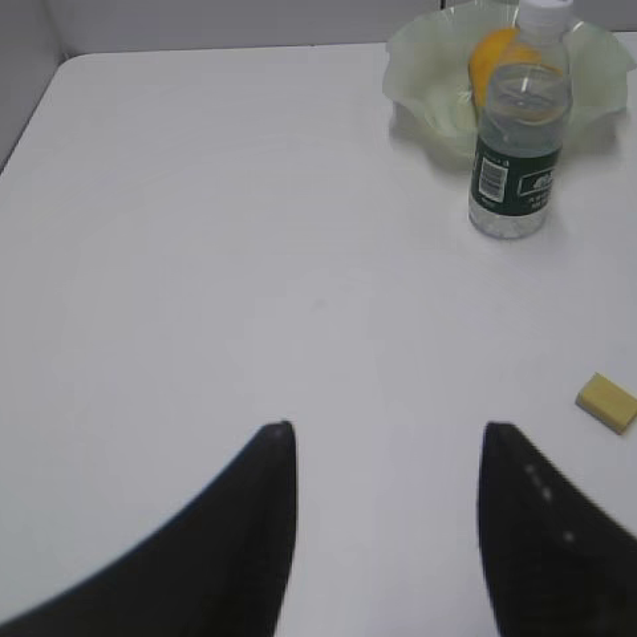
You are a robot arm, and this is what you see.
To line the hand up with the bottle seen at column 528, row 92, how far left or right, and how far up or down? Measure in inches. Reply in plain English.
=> Shift 3.7 inches to the right and 1.9 inches up.
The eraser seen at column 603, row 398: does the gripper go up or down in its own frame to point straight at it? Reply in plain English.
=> For pointing at the eraser seen at column 603, row 398, the required vertical shift in the gripper's own frame is down.
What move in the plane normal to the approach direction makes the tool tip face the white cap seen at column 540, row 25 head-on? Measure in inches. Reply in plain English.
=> Translate 3.7 inches to the right and 3.3 inches up.
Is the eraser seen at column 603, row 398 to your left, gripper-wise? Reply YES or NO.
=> NO
